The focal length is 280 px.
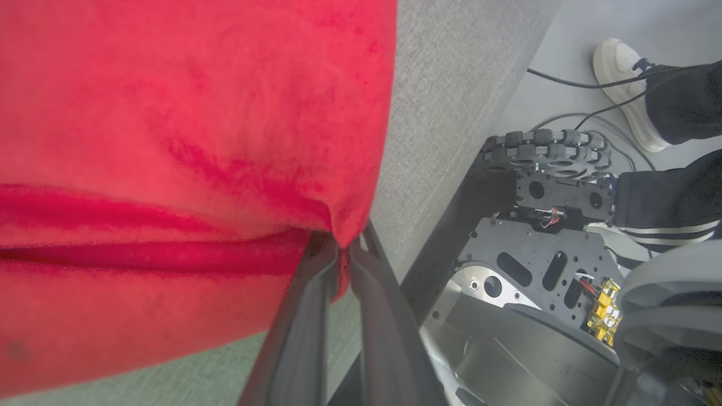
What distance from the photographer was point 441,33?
0.424ft

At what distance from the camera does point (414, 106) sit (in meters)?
0.125

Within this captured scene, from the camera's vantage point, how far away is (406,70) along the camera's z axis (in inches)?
4.82

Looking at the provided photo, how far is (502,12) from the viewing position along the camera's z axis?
142mm

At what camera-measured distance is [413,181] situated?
126mm

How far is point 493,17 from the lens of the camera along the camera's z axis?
140 mm

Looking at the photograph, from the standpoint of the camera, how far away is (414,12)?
12.4 cm

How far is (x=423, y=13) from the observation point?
0.416 feet

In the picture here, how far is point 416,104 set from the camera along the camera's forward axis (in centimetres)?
12.5
